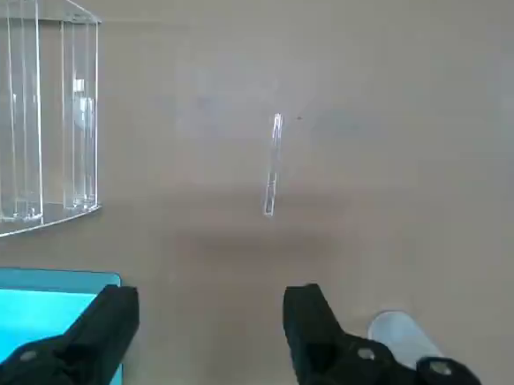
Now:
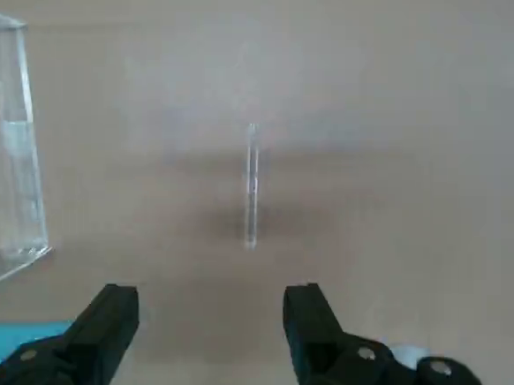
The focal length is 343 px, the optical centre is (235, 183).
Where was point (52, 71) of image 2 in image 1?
[122, 61]
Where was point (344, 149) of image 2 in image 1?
[350, 142]
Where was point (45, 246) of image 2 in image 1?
[95, 204]
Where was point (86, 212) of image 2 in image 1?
[134, 177]
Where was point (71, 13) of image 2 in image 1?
[142, 17]
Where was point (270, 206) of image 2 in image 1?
[286, 184]
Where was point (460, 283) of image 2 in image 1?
[440, 263]
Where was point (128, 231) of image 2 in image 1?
[167, 196]
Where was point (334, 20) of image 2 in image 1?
[348, 39]
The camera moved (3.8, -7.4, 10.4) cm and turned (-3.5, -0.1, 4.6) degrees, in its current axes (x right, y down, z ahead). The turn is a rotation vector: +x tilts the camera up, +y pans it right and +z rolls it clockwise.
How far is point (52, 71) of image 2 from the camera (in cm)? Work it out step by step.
In image 1: (122, 61)
Lens distortion: small
Without the rotation = (122, 61) rotated by (3.5, 0.1, -4.6) degrees = (110, 47)
Disparity in x = 110 - 52 = 58 px
Pixels from centre = 110 - 235 = -125 px
Depth = (focal length * move right - pixels from centre * move ahead) / disparity = (343 * 3.8 - (-125) * 10.4) / 58 = (1303.4 - (-1300)) / 58 = 2603.4 / 58 = 44.9 cm
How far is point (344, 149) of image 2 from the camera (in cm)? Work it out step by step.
In image 1: (350, 142)
Lens distortion: small
Without the rotation = (350, 142) rotated by (3.5, 0.1, -4.6) degrees = (347, 111)
Disparity in y = 111 - 149 = -38 px
Pixels from centre = 111 - 183 = -72 px
Depth = (focal length * move down - pixels from centre * move ahead) / disparity = (343 * (-7.4) - (-72) * 10.4) / (-38) = (-2538.2 - (-748.8)) / (-38) = -1789.4 / (-38) = 47.1 cm
